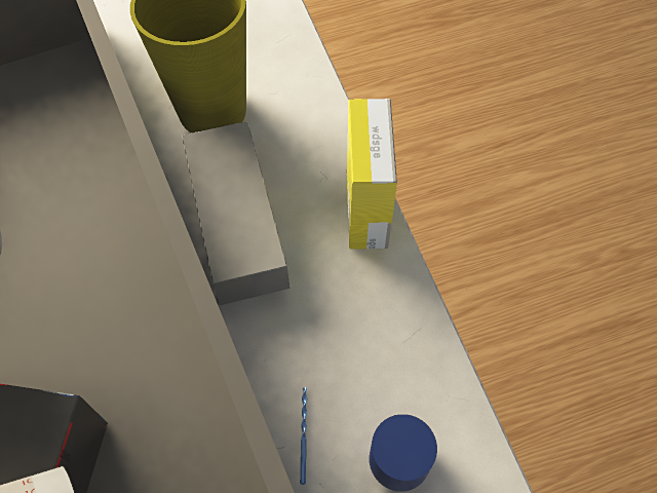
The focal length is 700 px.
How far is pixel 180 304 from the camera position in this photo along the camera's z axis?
0.487 m

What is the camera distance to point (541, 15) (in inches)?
71.45

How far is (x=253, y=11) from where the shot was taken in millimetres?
630

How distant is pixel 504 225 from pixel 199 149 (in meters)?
1.101

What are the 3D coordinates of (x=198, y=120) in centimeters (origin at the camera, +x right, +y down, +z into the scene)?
(-10.0, -9.7, 54.0)

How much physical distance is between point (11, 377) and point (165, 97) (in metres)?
0.253

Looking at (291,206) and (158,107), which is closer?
(291,206)

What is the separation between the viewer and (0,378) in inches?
18.17

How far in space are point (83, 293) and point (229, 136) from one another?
0.153 m

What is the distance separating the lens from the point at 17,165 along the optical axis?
0.545m

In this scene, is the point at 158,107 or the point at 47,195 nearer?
the point at 47,195

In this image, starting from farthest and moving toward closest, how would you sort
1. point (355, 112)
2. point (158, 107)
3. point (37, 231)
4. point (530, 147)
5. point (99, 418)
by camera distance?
point (530, 147) → point (158, 107) → point (37, 231) → point (355, 112) → point (99, 418)

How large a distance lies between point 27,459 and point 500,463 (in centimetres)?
27.6

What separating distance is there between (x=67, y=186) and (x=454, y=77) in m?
1.333

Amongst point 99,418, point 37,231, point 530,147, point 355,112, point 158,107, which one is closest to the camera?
point 99,418

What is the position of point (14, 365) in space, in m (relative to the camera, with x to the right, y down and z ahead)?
(-0.208, 0.079, 0.466)

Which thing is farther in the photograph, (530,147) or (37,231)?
(530,147)

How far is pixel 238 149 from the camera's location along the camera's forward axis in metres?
0.513

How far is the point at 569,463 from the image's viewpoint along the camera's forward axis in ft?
4.145

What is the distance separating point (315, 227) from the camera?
52.0 centimetres

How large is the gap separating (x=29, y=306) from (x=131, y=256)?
7.7 centimetres

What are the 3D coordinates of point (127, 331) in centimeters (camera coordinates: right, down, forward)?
(-13.6, 5.7, 47.7)

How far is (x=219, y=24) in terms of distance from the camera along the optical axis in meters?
0.532
